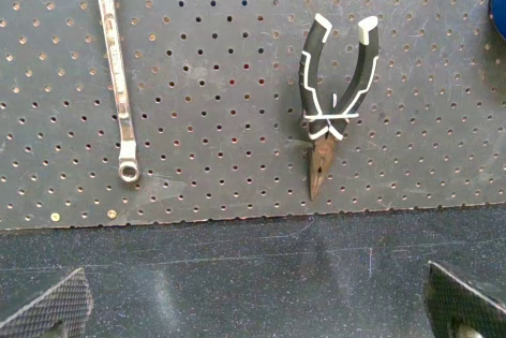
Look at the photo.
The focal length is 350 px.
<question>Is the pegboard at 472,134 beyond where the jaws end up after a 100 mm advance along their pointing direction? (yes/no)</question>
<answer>Yes</answer>
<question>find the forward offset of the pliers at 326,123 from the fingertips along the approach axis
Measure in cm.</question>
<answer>20 cm</answer>
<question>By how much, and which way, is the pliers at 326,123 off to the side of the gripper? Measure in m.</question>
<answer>Right by 0.05 m</answer>
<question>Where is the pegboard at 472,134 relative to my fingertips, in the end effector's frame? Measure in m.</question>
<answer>Right by 0.20 m, down by 0.05 m, forward by 0.25 m</answer>
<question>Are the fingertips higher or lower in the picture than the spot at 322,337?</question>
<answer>Higher</answer>
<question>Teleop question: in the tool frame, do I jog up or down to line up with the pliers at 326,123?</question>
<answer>Down</answer>
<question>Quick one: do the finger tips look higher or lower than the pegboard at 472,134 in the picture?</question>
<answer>Lower</answer>
